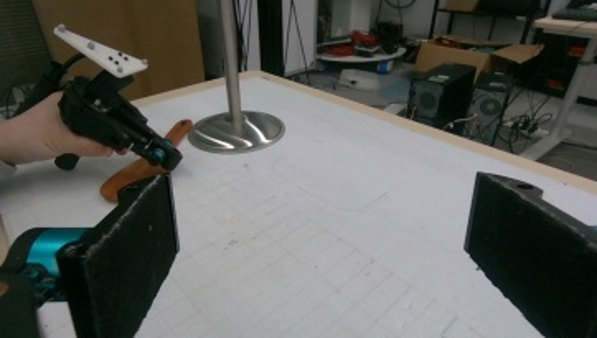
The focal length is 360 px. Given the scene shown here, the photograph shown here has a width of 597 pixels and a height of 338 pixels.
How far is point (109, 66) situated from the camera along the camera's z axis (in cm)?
35.0

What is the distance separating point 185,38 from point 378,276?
1.961 m

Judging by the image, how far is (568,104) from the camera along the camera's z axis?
169.9cm

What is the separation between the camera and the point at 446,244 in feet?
1.118

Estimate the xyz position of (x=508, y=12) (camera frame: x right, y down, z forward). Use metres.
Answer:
(1.592, -1.189, 2.798)

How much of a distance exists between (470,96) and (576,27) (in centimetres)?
66.3

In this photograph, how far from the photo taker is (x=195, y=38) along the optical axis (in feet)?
6.550

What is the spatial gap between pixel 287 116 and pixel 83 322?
0.554m

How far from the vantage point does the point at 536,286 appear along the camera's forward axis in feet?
0.249

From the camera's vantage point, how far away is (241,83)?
2.497ft

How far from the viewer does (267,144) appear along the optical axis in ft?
1.676

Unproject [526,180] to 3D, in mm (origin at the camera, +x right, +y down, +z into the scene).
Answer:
(271, 14, 436)

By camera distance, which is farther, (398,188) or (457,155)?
(457,155)

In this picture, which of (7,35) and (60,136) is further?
(7,35)

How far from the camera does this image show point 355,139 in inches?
20.85

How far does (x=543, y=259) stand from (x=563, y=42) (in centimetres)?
294.7

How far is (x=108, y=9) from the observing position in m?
1.652

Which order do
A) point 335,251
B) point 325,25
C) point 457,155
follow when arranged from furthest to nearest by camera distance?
point 325,25, point 457,155, point 335,251

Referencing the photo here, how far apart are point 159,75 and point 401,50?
81.29 inches

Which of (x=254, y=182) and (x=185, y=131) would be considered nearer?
(x=254, y=182)

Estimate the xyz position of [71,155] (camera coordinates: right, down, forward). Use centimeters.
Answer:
(-26.7, -1.6, 41.0)

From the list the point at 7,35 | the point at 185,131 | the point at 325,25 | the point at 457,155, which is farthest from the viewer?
the point at 325,25

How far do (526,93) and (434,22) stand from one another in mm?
1071
